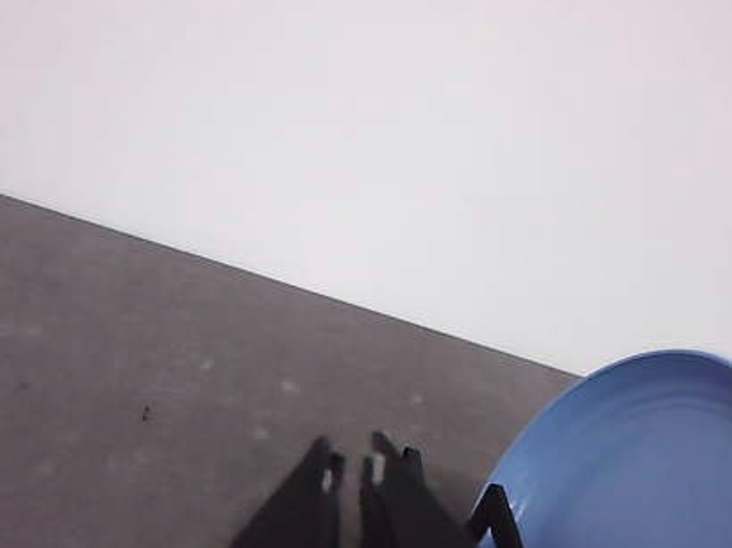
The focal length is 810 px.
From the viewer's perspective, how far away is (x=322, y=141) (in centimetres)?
73.7

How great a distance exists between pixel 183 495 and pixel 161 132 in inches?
14.80

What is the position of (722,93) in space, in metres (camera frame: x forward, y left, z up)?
(0.725, -0.315, 0.160)

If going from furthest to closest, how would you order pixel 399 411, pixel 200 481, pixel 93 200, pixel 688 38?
1. pixel 93 200
2. pixel 688 38
3. pixel 399 411
4. pixel 200 481

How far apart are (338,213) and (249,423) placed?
0.27 metres

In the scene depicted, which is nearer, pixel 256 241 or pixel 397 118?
pixel 397 118

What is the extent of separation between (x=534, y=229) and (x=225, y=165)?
29.9cm

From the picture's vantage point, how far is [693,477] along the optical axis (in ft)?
1.29

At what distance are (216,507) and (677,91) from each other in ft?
1.75

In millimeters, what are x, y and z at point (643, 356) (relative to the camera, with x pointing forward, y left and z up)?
(444, -150, -45)

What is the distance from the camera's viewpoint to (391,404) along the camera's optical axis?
65.4cm

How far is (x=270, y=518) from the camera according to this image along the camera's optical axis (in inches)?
3.86

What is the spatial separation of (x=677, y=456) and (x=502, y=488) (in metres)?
0.09

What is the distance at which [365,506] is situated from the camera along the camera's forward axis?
0.348 feet

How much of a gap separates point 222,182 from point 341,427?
279mm

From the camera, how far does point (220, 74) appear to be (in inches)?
27.85

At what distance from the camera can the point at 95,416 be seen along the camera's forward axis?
0.51m

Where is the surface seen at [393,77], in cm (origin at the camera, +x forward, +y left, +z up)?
(71.2, -2.4, 17.3)

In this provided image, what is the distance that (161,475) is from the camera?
477 mm

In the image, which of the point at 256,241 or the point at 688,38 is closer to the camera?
the point at 688,38

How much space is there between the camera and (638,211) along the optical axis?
30.42 inches

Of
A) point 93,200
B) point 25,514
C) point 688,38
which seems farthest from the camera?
point 93,200
